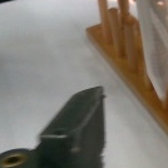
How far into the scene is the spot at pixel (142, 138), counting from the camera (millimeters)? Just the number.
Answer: 241
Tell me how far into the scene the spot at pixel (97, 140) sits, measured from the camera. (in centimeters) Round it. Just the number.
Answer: 9
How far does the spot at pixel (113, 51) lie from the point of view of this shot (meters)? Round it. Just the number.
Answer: 0.31
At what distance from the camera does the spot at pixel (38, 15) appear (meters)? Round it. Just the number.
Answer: 0.43
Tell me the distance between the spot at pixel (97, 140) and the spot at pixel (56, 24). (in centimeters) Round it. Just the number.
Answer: 34
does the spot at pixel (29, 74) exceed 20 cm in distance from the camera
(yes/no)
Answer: Yes.
